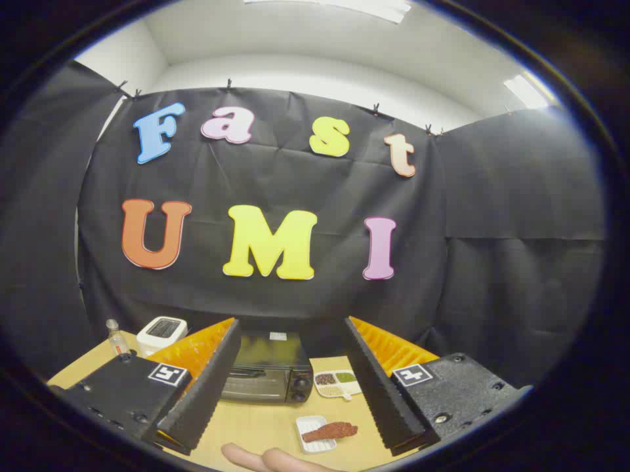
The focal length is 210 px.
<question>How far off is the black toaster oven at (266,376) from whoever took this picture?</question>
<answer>35.1 cm.</answer>
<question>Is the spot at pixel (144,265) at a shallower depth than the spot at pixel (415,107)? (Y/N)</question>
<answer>Y.</answer>
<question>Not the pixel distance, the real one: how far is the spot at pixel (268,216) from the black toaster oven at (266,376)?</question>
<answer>62.4 cm.</answer>
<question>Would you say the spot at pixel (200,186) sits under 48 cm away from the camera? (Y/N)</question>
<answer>N.</answer>
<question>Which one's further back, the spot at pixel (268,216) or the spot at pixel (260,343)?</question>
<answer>The spot at pixel (268,216).</answer>
